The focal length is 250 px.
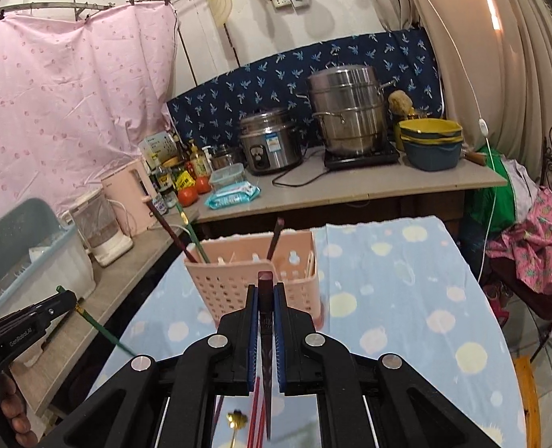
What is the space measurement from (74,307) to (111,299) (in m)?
0.370

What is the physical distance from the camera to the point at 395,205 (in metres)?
0.777

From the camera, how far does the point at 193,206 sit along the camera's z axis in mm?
959

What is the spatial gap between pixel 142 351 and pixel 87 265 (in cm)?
31.3

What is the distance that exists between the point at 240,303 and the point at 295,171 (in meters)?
0.730

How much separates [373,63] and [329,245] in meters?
0.947

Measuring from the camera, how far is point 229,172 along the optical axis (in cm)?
99.8

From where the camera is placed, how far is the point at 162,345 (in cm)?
38.1

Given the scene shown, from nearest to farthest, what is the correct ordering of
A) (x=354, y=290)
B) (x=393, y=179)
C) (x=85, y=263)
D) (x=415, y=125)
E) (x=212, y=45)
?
1. (x=354, y=290)
2. (x=85, y=263)
3. (x=393, y=179)
4. (x=415, y=125)
5. (x=212, y=45)

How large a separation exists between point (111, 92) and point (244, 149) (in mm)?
744

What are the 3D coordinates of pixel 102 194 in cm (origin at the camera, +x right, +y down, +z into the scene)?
(-58.1, -10.5, 68.4)

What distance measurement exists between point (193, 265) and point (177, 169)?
0.936 m

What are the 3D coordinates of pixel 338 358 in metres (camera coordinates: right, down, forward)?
(0.019, 0.040, 0.065)

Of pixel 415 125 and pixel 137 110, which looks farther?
pixel 137 110

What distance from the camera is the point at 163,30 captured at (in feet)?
3.213

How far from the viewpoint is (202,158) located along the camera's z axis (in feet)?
3.880

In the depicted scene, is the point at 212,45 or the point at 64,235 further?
the point at 212,45

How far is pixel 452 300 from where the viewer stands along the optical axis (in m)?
0.314

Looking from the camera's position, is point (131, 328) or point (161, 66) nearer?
point (131, 328)

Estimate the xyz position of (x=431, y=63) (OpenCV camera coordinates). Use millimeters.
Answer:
(706, -726, 775)

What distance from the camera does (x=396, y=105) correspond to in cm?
80.3

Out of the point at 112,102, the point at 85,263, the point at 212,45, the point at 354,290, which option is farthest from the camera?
the point at 212,45

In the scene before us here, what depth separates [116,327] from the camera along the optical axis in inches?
18.62
